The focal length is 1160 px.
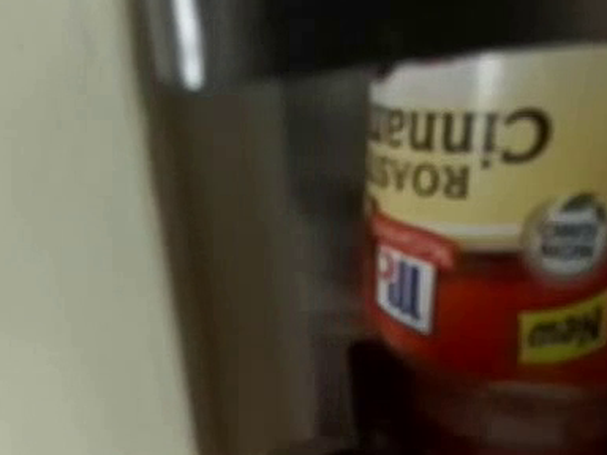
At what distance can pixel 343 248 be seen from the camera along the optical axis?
199 millimetres

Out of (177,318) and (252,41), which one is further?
(177,318)

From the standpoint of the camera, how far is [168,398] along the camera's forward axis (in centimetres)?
18.0

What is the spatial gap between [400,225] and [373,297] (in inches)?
0.55

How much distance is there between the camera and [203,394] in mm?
185

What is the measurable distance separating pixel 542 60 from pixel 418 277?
1.20 inches

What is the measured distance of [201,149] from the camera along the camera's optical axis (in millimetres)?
177

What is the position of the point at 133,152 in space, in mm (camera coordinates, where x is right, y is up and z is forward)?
(-24, 10, 164)

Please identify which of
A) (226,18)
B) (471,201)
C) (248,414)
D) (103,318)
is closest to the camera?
(226,18)

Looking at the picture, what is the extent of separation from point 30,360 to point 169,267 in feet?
0.087

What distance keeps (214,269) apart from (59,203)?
0.096 ft

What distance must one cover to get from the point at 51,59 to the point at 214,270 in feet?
0.146

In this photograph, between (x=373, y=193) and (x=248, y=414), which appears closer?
(x=373, y=193)

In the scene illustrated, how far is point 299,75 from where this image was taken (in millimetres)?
97

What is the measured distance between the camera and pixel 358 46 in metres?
0.097

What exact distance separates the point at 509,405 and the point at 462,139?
1.36 inches

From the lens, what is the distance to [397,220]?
0.140 m

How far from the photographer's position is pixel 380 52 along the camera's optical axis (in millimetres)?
97

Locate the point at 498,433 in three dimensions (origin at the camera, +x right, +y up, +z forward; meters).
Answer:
(0.024, -0.026, 0.143)

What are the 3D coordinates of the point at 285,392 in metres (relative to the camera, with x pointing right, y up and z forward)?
(-0.003, -0.030, 0.206)

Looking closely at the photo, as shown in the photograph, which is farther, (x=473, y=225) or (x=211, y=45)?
(x=473, y=225)

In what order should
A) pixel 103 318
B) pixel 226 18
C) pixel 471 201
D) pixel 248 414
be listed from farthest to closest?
1. pixel 248 414
2. pixel 103 318
3. pixel 471 201
4. pixel 226 18

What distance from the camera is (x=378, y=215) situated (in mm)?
143
